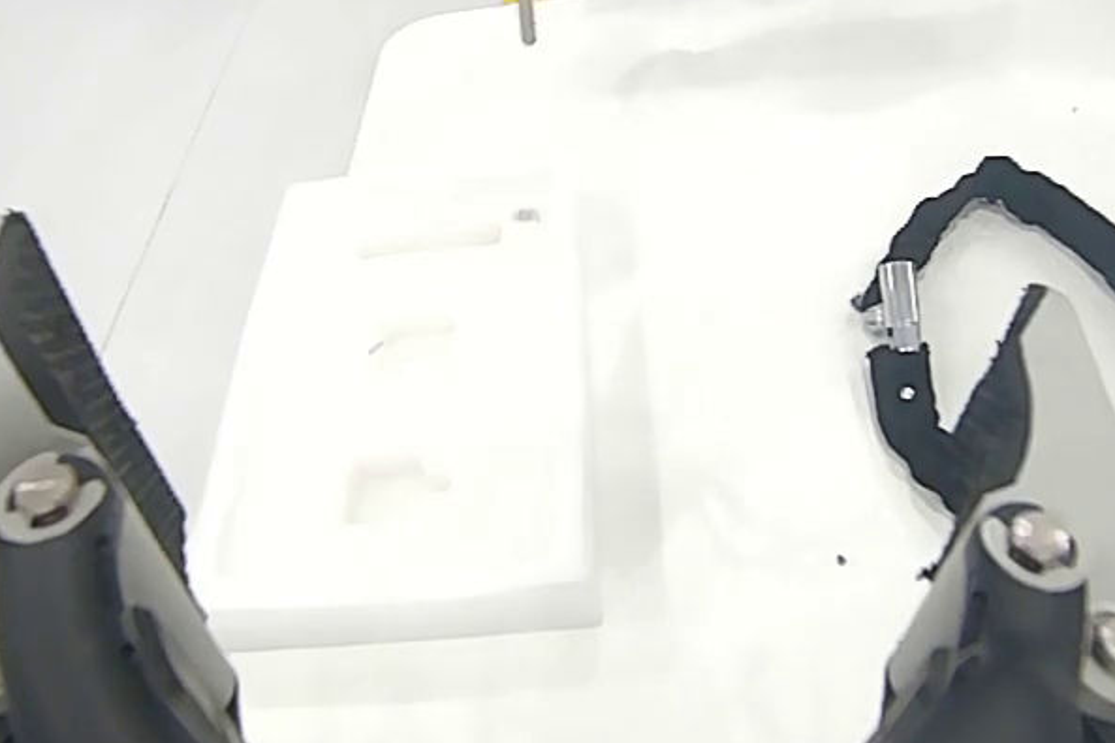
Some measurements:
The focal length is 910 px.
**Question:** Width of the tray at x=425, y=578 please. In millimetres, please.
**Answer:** 197 millimetres

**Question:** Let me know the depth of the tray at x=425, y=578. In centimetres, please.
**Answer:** 41.6 centimetres

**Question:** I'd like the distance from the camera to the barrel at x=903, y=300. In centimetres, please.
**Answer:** 47.6 centimetres

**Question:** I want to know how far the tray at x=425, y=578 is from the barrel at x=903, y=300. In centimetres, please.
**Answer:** 28.1 centimetres

